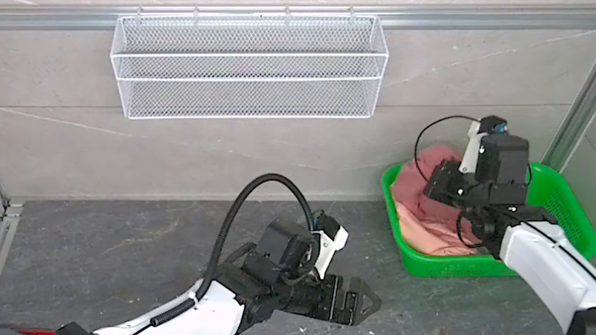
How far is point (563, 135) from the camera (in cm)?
112.2
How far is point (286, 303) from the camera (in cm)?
74.9
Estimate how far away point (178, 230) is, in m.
1.180
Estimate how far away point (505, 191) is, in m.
0.743
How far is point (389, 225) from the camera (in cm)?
106.7
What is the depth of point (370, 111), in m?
0.964
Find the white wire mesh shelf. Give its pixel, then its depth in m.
(210, 75), 0.955 m
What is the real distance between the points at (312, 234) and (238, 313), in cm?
20.3
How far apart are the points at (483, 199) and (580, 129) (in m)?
0.518
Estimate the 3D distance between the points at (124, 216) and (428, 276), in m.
0.637
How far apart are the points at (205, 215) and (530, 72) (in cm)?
68.3
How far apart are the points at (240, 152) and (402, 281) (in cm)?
42.1
